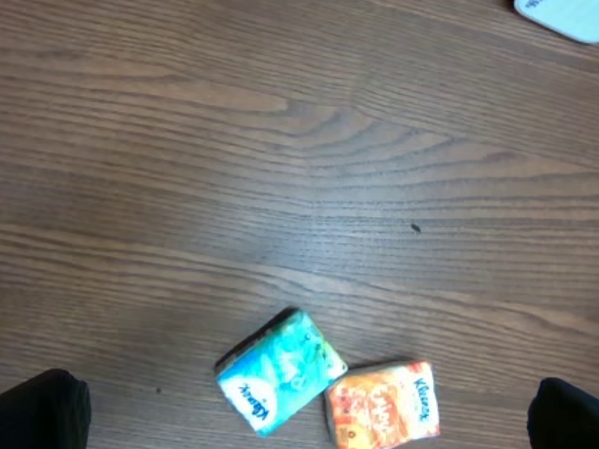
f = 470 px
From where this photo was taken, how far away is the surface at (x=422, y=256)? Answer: 356 mm
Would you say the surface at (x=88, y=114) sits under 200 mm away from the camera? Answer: No
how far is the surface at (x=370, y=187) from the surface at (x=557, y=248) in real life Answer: 165 mm
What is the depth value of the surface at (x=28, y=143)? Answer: 316 mm
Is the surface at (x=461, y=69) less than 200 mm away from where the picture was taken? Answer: No
